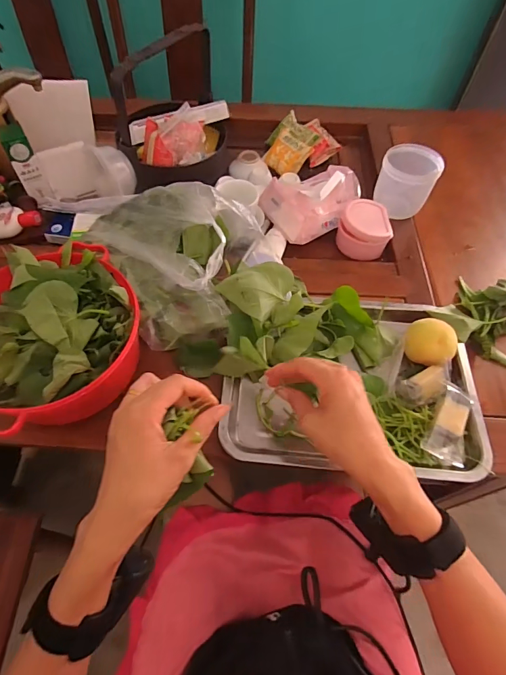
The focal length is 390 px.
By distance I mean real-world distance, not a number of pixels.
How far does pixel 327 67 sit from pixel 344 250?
1177mm

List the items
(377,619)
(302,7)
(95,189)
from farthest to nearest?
(302,7), (95,189), (377,619)

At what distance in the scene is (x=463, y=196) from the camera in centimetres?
74.9

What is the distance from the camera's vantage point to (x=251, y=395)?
19.65 inches

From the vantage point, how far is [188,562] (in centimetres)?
54.5

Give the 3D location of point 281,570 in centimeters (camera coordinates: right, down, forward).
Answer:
(4.2, 35.2, 58.9)

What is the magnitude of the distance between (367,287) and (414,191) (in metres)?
0.193

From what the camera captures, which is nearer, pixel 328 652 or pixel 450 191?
pixel 328 652

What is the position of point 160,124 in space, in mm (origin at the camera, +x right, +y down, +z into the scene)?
(-168, -383, 696)

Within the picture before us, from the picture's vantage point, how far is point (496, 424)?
0.499m

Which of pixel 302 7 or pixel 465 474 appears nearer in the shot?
pixel 465 474

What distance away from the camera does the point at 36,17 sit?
1184 millimetres

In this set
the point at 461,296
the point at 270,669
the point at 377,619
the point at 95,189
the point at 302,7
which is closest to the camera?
the point at 270,669

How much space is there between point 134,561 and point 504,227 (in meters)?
0.759

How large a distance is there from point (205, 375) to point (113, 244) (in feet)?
0.699

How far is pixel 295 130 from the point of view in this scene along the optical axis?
79.7 cm

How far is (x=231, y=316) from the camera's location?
0.516m

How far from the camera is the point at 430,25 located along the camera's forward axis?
1.247m

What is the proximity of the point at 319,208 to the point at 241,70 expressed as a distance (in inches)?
32.73

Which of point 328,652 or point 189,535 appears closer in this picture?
point 328,652

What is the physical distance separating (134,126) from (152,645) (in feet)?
2.799

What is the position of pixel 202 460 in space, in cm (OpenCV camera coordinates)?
(-4.4, 10.4, 32.9)

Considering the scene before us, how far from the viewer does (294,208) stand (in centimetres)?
62.5
